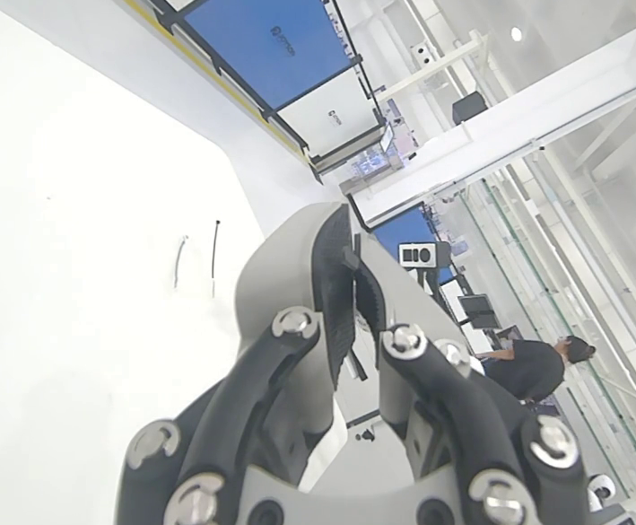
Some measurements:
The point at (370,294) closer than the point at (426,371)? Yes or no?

no

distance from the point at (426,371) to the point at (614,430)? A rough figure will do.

The point at (426,371) and the point at (614,430) sit about 5.5 m from each other.

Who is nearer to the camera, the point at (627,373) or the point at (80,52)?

Between the point at (627,373) and the point at (80,52), the one more in the foreground is the point at (80,52).

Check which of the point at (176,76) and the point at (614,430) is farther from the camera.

Comparing the point at (614,430) and the point at (176,76), the more distant object is the point at (614,430).

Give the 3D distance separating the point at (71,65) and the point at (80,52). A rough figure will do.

The point at (71,65) and the point at (80,52) sit about 1.0 m from each other.

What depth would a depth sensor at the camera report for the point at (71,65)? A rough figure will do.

By my estimate, the point at (71,65) is 0.4 m from the camera.

